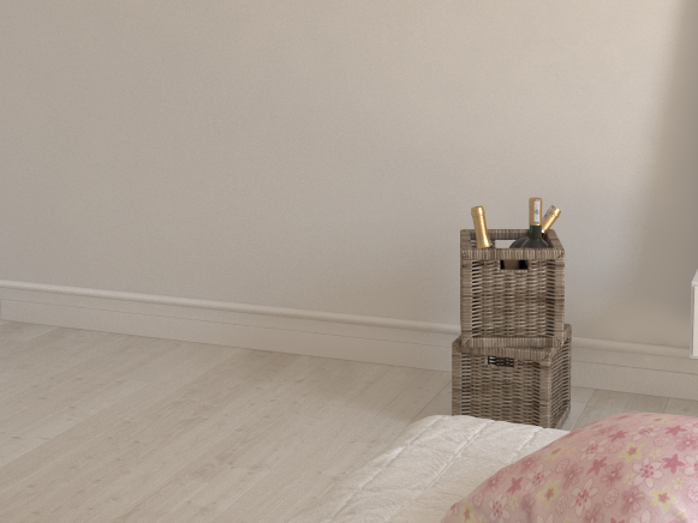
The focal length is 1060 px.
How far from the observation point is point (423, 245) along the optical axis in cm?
345

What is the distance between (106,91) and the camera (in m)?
3.83

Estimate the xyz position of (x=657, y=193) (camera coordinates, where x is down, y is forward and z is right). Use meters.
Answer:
(-0.20, 3.11, 0.92)

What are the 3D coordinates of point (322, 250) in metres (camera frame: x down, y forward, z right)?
(-0.04, 3.61, -0.09)

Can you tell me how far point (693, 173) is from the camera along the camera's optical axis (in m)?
3.05

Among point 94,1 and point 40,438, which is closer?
point 40,438

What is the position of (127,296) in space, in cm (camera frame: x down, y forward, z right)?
(12, 395, -79)

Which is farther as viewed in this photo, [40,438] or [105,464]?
[40,438]

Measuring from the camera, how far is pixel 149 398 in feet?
11.0

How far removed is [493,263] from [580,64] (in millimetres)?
728

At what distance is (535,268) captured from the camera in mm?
2827

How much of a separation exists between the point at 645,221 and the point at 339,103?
106cm

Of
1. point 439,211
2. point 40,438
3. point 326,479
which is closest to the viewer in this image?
point 326,479

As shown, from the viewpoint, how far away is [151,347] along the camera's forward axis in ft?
12.6

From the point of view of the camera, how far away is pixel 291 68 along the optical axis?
351 cm

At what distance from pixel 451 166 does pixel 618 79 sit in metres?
0.60

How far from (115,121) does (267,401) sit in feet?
3.99

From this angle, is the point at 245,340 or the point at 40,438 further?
the point at 245,340

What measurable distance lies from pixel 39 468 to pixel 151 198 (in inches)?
48.0

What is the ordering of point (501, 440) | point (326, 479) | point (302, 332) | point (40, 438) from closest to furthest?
1. point (501, 440)
2. point (326, 479)
3. point (40, 438)
4. point (302, 332)

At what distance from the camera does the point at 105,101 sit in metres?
3.84

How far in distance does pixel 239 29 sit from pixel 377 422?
1.40 m

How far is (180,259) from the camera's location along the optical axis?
152 inches
